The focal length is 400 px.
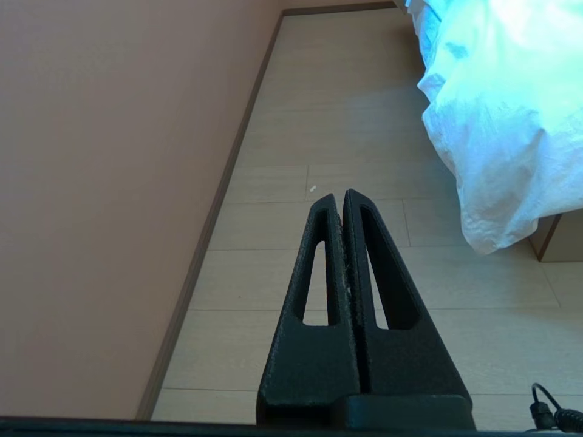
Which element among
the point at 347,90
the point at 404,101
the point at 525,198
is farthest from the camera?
the point at 347,90

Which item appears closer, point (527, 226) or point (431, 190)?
point (527, 226)

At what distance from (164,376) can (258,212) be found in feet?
1.774

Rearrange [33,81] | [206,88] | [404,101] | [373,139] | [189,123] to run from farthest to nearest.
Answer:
[404,101]
[373,139]
[206,88]
[189,123]
[33,81]

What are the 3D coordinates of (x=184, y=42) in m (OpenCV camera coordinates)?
(-0.272, -0.450, 1.034)

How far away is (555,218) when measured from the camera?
33.96 inches

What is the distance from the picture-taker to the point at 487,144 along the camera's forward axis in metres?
0.668

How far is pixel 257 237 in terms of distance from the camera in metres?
1.129

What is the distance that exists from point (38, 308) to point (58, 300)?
36 millimetres

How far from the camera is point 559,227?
87.1 centimetres

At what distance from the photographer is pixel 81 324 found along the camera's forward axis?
60.0cm

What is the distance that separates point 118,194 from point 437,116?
24.32 inches

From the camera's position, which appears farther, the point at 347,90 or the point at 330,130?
the point at 347,90

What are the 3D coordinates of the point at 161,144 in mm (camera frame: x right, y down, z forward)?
(-283, -162, 881)

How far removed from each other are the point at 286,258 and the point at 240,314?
0.201 meters

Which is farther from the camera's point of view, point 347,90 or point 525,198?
point 347,90

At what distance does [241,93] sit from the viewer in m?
1.558

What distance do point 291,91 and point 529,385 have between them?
1.471 m

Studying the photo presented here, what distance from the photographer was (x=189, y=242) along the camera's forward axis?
1.009 m

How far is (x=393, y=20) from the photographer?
95.08 inches

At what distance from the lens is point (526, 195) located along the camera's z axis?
637 millimetres

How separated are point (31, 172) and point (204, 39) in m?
0.807

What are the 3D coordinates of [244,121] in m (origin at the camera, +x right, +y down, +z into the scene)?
(-0.184, -0.382, 1.581)
